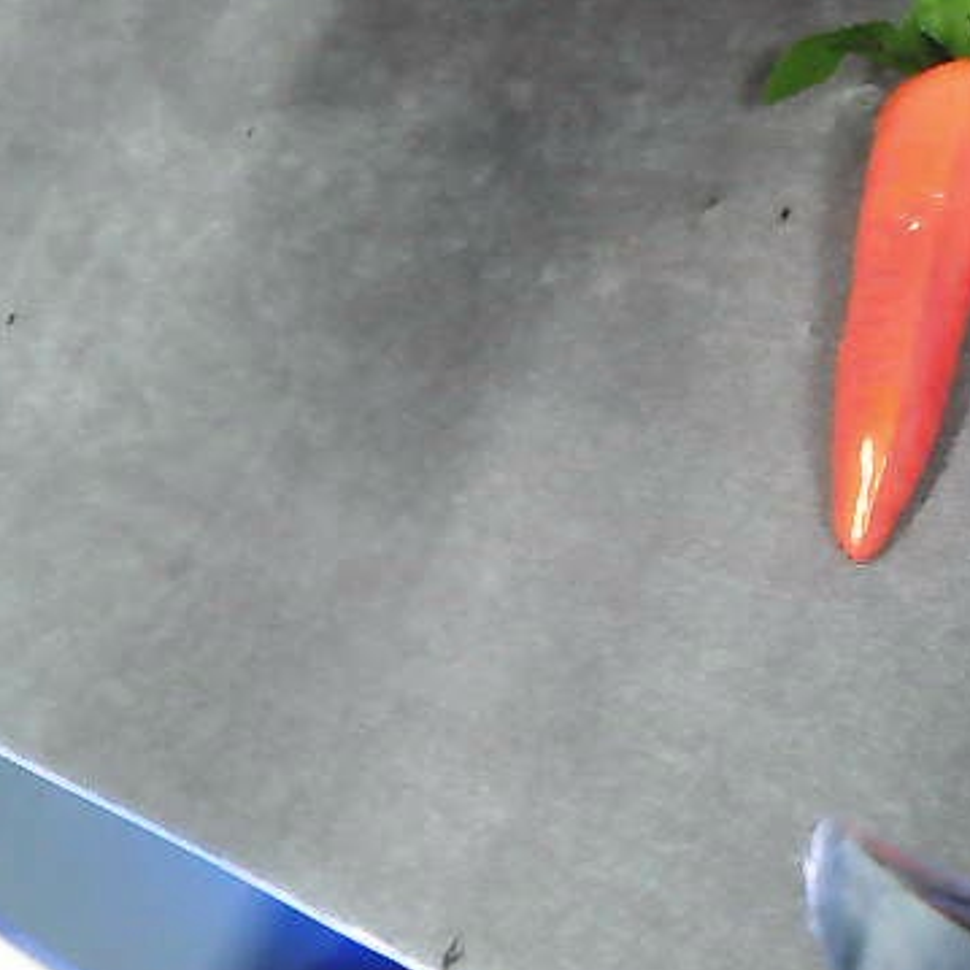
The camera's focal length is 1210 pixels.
State the lateral offset of the carrot at pixel (917, 287) with respect to the gripper tips. [millimetres] No need to be exact.
=> right: 138 mm
Report the distance the carrot at pixel (917, 287) lies ahead of the fingertips along the gripper's heading. [millimetres] No need to be exact.
=> 221 mm
Which vertical way does the arm shift, in its camera's picture, to aim straight at the carrot at pixel (917, 287)?
=> up
